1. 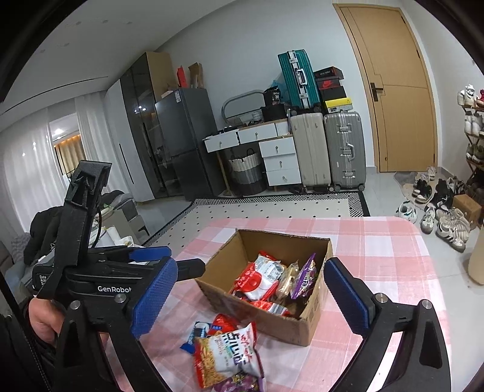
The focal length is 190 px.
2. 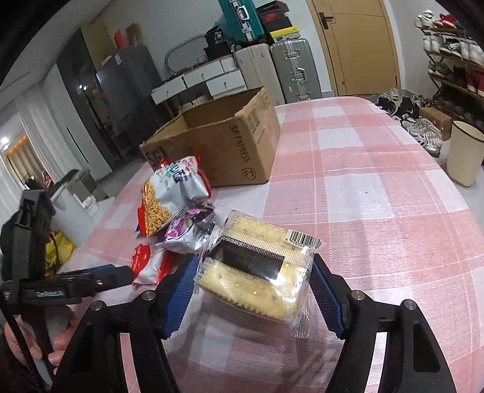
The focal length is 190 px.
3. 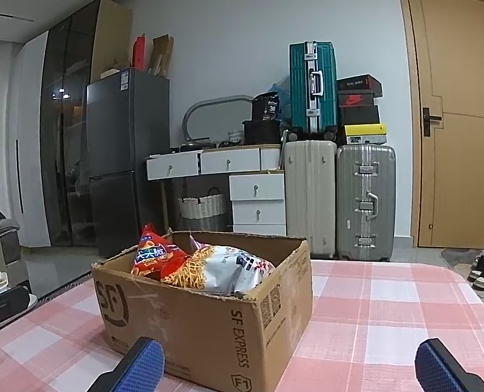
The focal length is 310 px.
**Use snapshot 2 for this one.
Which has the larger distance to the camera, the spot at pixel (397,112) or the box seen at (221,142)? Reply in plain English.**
Between the spot at pixel (397,112) and the box seen at (221,142), the object deeper in the scene is the spot at pixel (397,112).

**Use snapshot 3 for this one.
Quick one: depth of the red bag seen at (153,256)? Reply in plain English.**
The depth of the red bag seen at (153,256) is 0.32 m.

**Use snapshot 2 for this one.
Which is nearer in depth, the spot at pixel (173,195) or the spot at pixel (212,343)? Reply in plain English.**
In the depth comparison of the spot at pixel (173,195) and the spot at pixel (212,343), the closer one is the spot at pixel (212,343).

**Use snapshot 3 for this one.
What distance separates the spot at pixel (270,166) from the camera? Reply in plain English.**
The estimated depth of the spot at pixel (270,166) from the camera is 1.90 m.

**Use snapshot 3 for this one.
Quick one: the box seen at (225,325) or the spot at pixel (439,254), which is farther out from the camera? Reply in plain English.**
Of the pair the spot at pixel (439,254) and the box seen at (225,325), the one farther out is the spot at pixel (439,254).

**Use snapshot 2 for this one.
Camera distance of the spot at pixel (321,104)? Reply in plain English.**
The spot at pixel (321,104) is at a depth of 0.44 m.

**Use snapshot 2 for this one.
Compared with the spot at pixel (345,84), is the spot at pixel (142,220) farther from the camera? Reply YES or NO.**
NO

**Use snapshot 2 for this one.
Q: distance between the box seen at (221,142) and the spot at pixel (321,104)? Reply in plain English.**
The distance of the box seen at (221,142) from the spot at pixel (321,104) is about 0.36 m.

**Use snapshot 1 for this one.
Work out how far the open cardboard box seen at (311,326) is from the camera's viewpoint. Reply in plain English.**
The open cardboard box seen at (311,326) lies at roughly 0.20 m from the camera.

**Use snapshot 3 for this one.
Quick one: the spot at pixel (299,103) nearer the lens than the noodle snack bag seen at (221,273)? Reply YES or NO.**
NO

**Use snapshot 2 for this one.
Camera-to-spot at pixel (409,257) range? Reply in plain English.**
The camera is separated from the spot at pixel (409,257) by 0.11 m.

